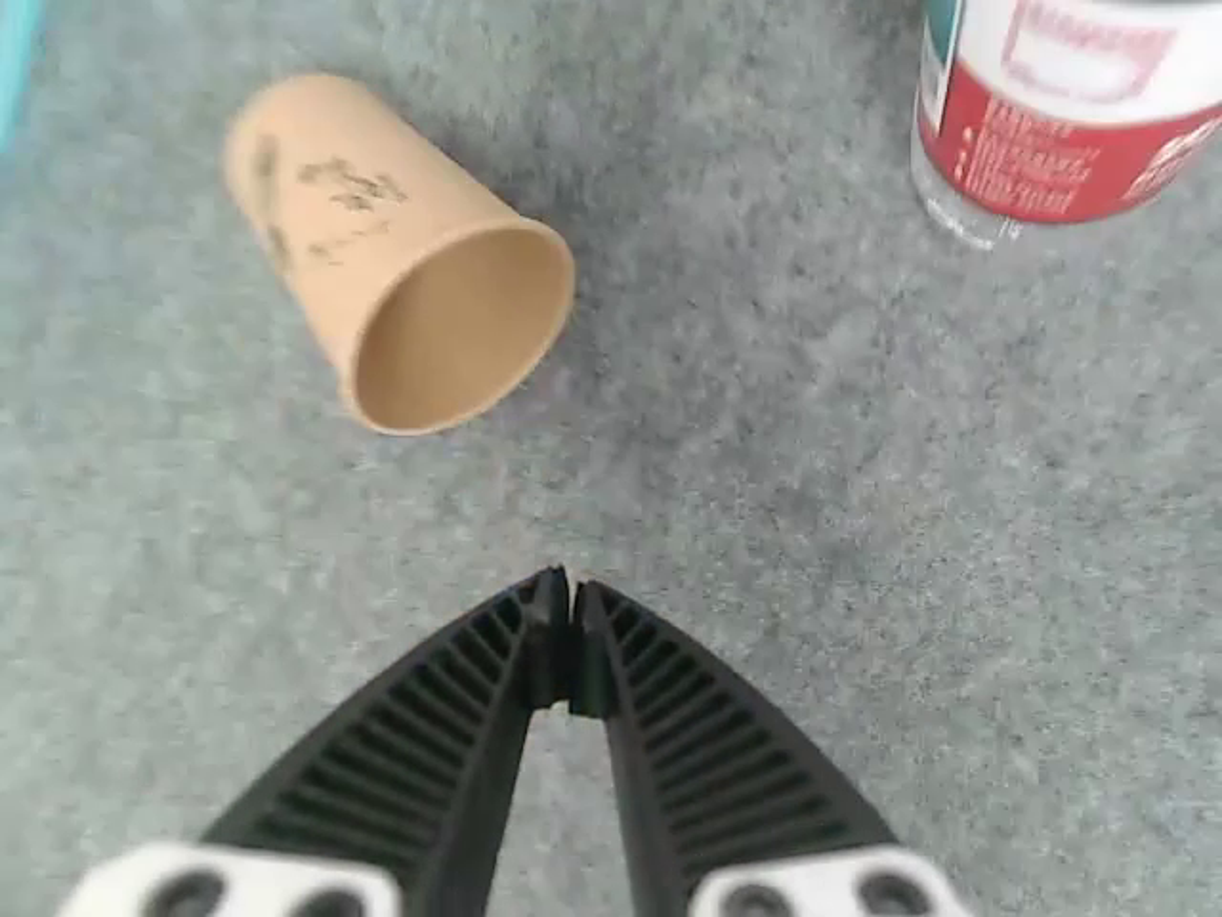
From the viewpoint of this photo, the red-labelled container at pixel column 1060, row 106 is 15 cm away.
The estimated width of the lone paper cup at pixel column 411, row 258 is 6 cm.
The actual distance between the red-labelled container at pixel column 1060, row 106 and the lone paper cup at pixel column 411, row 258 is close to 14 cm.
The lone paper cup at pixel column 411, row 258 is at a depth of 20 cm.
